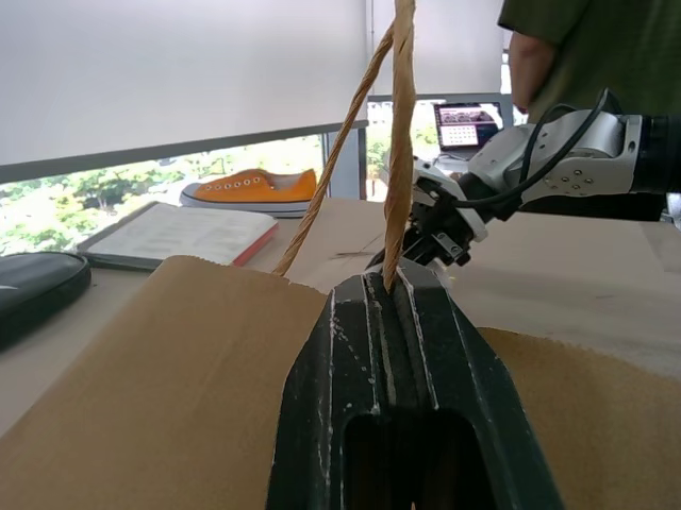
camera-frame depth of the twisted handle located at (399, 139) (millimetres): 74
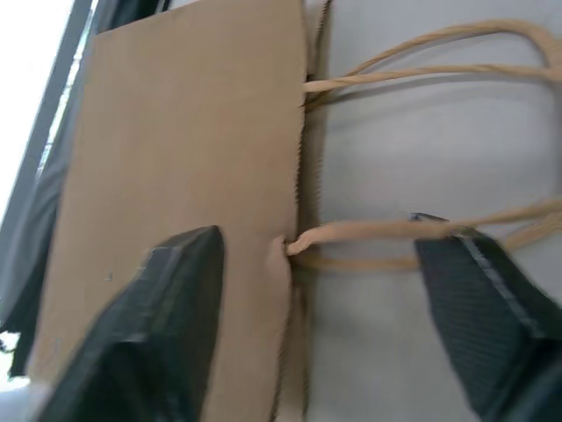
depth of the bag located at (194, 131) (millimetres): 159
